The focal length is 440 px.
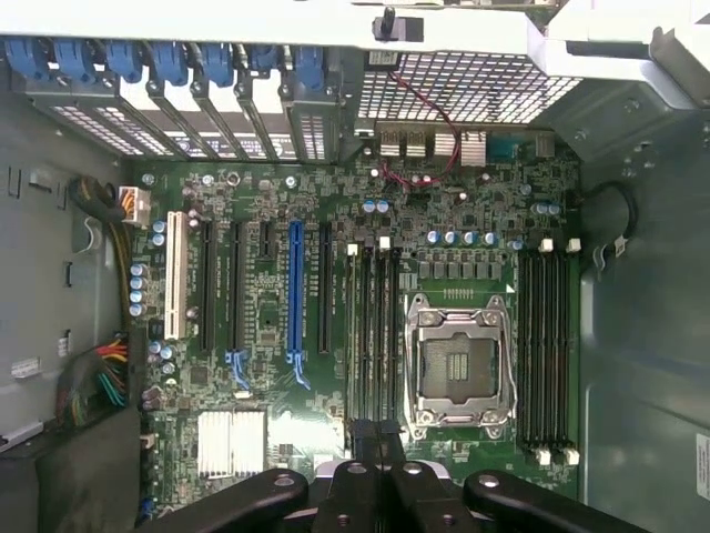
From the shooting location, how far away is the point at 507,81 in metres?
0.223

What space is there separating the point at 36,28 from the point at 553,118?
0.260 metres

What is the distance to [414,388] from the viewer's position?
1.017ft

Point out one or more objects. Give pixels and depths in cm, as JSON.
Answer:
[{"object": "empty processor socket", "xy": [458, 362], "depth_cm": 31.1}]

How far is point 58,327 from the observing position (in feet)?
0.780

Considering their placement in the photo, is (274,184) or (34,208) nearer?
(34,208)

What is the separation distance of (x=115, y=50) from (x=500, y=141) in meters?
0.237

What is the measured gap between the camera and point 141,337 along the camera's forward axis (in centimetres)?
29.3

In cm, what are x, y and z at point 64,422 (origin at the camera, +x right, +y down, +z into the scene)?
(-15.5, 8.1, 23.2)

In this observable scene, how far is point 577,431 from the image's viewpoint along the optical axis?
1.037ft

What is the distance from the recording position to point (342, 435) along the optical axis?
30.8 centimetres

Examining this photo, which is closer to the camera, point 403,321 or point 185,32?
point 185,32

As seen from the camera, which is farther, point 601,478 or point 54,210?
point 601,478

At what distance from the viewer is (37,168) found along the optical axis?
218 millimetres

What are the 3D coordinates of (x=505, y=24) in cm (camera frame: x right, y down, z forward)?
(5.8, -9.5, 16.7)

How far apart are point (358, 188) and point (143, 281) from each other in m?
0.163

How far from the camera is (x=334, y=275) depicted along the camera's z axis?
1.021 ft

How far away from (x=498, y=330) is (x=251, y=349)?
175 millimetres
